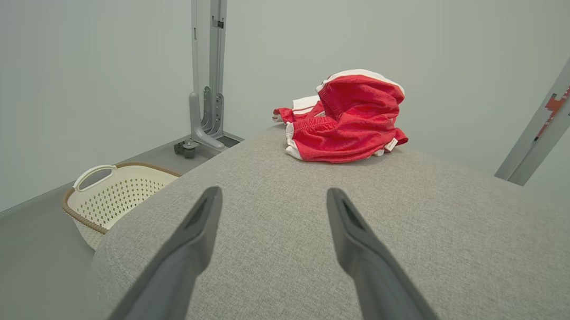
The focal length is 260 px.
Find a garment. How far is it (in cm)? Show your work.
Pixel: (348, 119)
Opposite edges: (285, 129), (399, 105)
Size in the image = √((399 - 285)² + (129 - 105)²) = 116 px
True size ≈ 18.0 cm
Depth = focal length × true size / size in the image = 260 × 18.0 / 116 = 40.3 cm
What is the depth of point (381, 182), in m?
0.36
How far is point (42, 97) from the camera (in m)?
0.58
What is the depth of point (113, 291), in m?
0.24
